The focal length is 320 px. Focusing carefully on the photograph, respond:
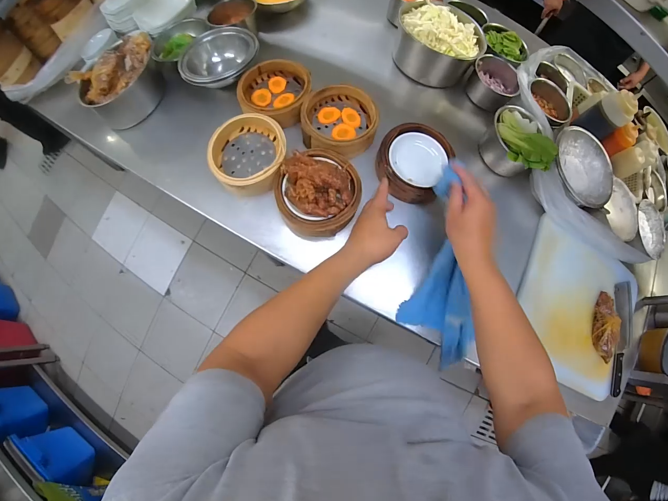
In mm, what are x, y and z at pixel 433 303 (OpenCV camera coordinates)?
(178, 96, 558)

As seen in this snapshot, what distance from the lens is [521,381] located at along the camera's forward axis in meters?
0.319

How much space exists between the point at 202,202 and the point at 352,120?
0.337 meters

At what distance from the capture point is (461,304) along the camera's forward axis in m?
0.541

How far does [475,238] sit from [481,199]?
58 millimetres

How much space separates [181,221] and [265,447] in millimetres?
1478

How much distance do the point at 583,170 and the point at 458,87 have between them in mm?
357

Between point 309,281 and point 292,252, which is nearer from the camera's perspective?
point 309,281

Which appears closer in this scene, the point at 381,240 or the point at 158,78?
the point at 381,240

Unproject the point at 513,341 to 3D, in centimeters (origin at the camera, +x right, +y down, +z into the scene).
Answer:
(22.6, 11.4, 35.2)

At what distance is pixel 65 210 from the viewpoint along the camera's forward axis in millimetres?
1493

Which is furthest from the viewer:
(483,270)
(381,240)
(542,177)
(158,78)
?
(158,78)

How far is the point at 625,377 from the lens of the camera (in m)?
0.532

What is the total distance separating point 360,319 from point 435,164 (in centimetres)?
101.6

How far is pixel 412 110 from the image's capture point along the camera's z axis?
770mm

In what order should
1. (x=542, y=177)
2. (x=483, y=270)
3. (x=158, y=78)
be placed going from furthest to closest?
1. (x=158, y=78)
2. (x=542, y=177)
3. (x=483, y=270)

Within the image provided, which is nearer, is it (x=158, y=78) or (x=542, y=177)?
(x=542, y=177)

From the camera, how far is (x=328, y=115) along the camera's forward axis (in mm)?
581

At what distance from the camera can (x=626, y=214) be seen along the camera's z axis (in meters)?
0.550

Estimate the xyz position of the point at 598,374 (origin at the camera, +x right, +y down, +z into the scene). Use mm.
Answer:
(617, 287, 527)

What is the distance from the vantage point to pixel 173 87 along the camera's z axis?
2.092 ft

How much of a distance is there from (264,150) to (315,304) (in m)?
0.308

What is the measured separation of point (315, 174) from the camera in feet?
1.667
